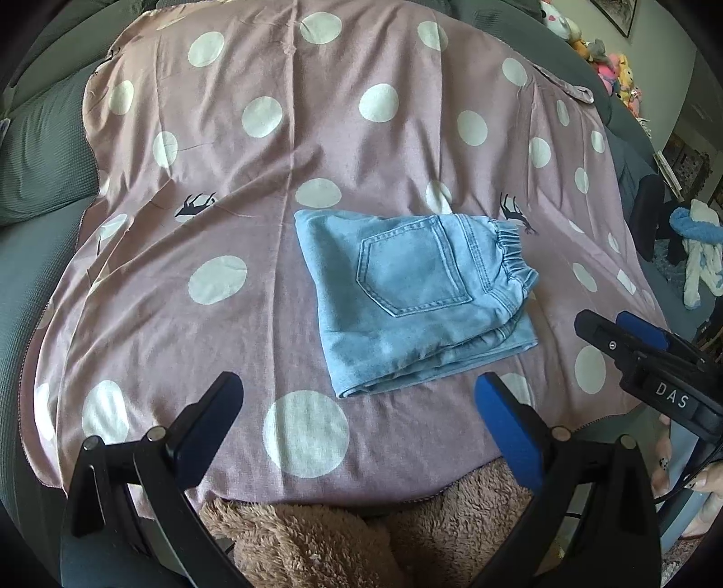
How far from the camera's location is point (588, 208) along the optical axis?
0.51 meters

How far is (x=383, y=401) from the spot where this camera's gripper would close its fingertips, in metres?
0.10

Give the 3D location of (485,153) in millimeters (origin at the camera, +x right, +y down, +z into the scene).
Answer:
(226, -261, 426)

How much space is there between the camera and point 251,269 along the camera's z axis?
0.28 metres

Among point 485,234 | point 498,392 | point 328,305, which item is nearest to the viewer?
point 498,392

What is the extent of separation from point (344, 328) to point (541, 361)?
0.24 m

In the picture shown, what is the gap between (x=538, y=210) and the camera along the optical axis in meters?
0.49

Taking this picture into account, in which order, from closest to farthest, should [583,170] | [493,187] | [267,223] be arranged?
[267,223] → [493,187] → [583,170]

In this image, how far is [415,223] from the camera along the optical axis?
0.28m

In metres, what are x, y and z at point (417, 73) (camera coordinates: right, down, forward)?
(0.092, -0.369, 0.345)

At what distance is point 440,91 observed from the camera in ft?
1.16

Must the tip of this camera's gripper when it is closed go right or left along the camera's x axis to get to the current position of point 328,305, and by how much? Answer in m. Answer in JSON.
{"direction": "left", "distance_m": 0.027}

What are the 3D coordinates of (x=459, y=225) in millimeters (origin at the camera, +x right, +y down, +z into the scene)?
(102, -73, 271)

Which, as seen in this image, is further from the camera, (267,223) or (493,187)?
(493,187)

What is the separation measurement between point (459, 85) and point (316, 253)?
422 mm

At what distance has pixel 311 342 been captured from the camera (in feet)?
0.80

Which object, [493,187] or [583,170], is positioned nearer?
[493,187]

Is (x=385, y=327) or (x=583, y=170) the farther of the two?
(x=583, y=170)

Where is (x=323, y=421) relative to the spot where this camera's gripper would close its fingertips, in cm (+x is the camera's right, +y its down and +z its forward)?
(-3.0, 6.4, 7.0)

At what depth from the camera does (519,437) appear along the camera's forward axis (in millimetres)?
68

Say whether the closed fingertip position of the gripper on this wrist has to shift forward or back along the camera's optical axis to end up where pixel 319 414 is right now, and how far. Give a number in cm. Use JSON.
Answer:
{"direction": "forward", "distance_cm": 7.3}

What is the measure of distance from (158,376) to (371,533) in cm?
22.0

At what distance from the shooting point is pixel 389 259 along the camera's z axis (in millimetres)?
272

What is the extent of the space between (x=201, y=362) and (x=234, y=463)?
0.09m

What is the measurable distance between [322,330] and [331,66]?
41.0 cm

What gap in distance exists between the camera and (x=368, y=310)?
0.776 feet

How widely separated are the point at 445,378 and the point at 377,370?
8.2 centimetres
